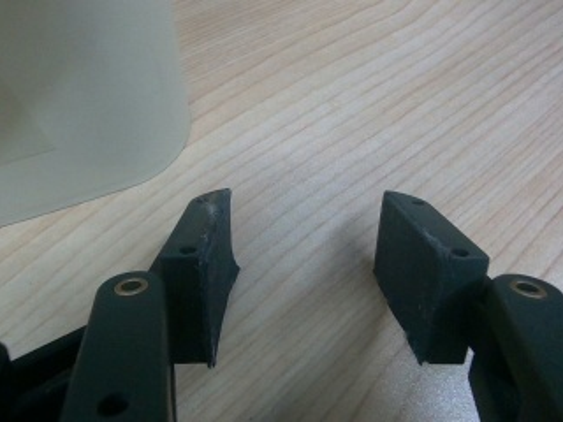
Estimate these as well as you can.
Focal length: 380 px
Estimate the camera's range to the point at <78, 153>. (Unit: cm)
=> That's 10.0 cm.
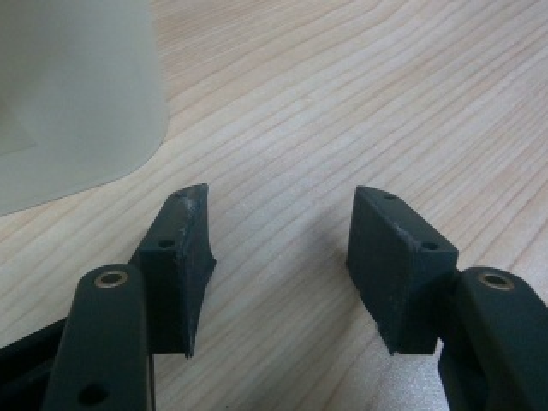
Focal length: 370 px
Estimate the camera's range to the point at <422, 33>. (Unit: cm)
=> That's 16.8 cm.
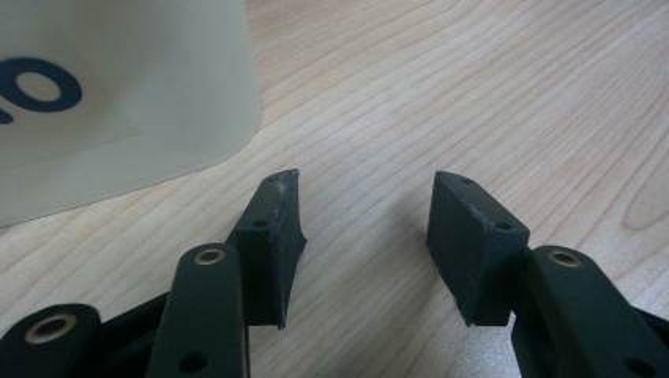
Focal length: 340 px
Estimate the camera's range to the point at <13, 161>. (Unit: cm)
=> That's 8.9 cm.
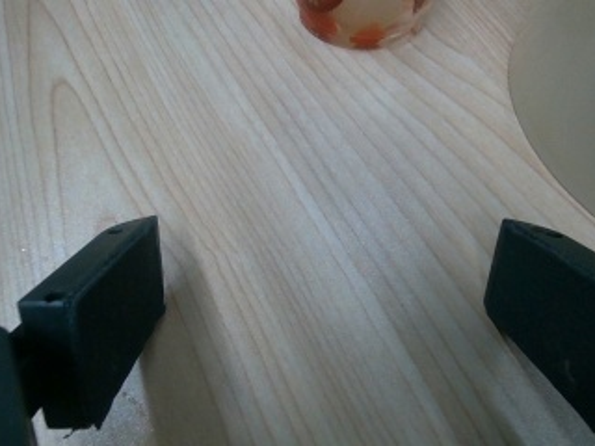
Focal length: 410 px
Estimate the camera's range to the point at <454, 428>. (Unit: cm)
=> That's 9.0 cm.
